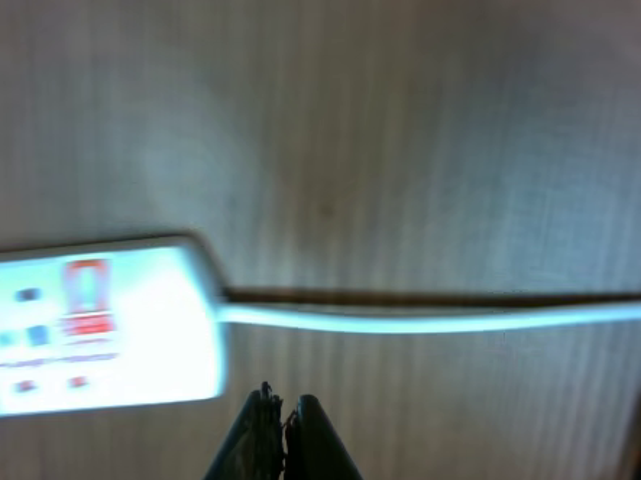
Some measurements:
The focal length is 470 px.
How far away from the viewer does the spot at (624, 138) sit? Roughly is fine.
8 inches
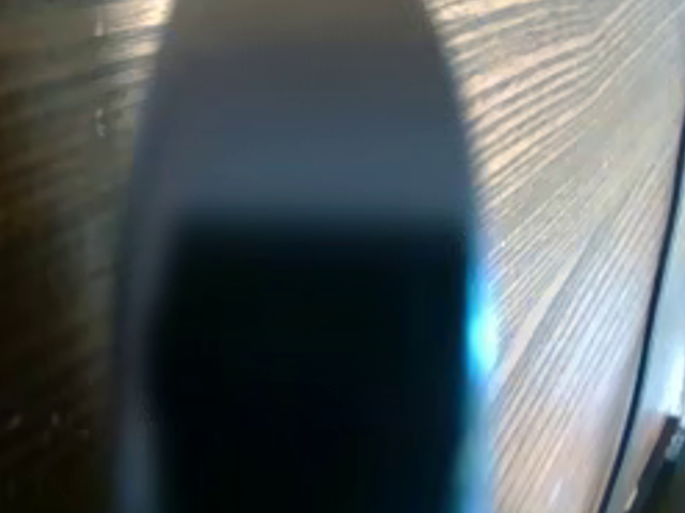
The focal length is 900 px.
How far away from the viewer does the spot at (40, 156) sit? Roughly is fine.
4 inches
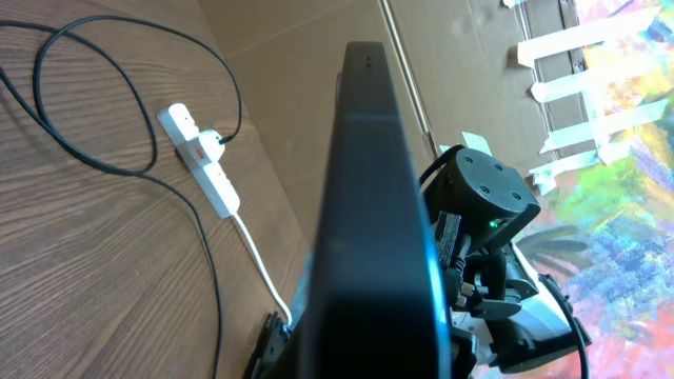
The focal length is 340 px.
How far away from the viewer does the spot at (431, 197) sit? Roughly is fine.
9 inches
